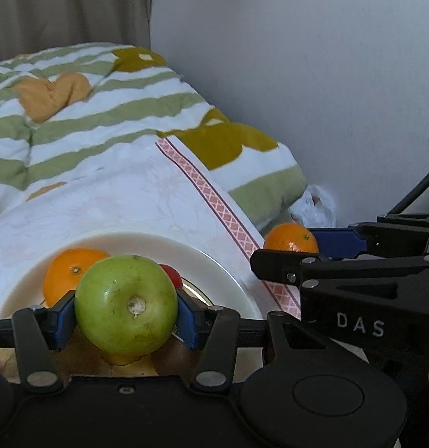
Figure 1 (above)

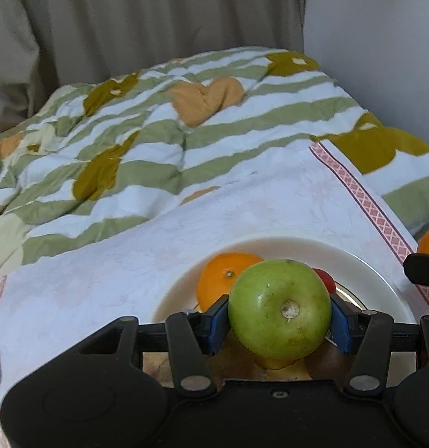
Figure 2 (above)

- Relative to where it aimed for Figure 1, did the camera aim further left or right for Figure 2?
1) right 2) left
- 2
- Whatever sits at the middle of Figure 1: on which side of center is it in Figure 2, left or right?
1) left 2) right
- 2
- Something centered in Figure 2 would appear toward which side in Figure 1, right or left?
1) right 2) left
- 2
